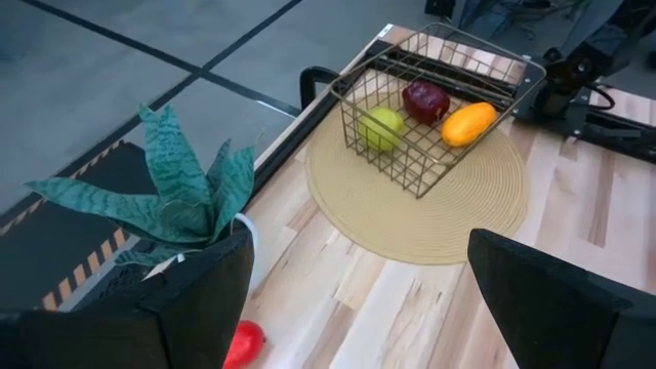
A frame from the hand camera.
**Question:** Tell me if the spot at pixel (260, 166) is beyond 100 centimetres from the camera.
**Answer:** No.

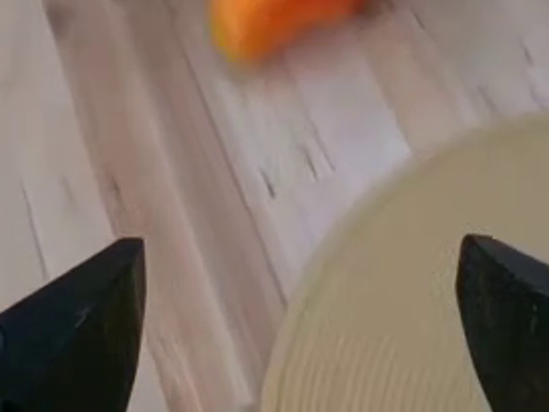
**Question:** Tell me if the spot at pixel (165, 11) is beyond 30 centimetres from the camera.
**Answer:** Yes.

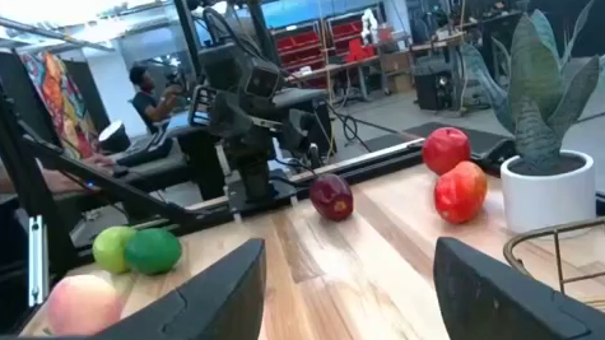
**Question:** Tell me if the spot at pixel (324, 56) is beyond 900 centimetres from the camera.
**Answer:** No.

